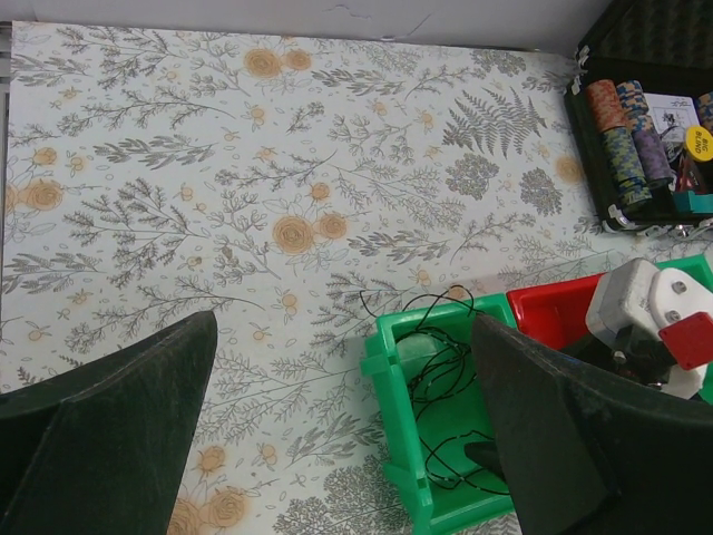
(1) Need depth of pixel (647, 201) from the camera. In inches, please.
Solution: About 20.0 inches.
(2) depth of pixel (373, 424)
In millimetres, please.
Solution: About 391 millimetres.
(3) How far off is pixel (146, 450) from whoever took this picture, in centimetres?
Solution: About 9.9 centimetres.
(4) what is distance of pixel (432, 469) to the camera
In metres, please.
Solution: About 0.389 metres.
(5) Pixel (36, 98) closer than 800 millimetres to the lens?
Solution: Yes.
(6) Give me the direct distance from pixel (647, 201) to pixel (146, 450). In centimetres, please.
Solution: About 58.5 centimetres.
